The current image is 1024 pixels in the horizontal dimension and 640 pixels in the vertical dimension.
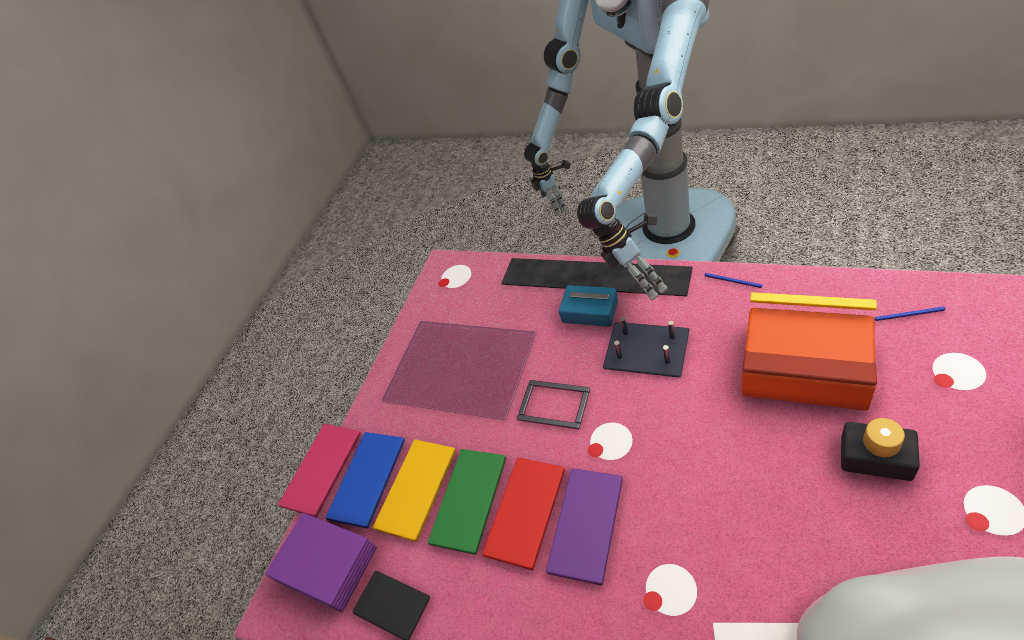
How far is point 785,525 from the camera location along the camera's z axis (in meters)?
1.174

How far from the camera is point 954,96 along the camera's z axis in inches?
105.91

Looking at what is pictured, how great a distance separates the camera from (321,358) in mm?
2825

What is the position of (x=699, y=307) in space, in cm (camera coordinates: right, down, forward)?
(45.2, -3.0, 153.9)

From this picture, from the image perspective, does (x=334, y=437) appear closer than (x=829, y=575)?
No

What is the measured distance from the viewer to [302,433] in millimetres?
2580

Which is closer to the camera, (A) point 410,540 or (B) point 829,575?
(B) point 829,575

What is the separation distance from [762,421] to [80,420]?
2400 mm

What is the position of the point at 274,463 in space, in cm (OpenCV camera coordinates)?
(-93.7, 56.6, 251.8)

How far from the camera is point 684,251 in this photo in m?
2.333

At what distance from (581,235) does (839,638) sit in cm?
214.9

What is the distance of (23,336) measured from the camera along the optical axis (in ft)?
7.189

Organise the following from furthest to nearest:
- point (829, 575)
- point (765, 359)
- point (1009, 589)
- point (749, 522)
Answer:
point (765, 359) → point (749, 522) → point (829, 575) → point (1009, 589)

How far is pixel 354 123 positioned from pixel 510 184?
113.1 centimetres

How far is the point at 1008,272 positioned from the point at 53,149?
3371 mm

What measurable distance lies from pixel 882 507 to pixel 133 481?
2682mm

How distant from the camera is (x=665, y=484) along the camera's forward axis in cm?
128.0

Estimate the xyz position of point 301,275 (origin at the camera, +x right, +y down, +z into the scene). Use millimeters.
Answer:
(-1068, -226, 3239)

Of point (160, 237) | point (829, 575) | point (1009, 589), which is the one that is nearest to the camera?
point (1009, 589)

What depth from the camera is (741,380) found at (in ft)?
4.546

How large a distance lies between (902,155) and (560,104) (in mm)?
1642

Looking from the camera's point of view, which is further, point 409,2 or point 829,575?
point 409,2

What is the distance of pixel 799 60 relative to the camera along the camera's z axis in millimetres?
2767
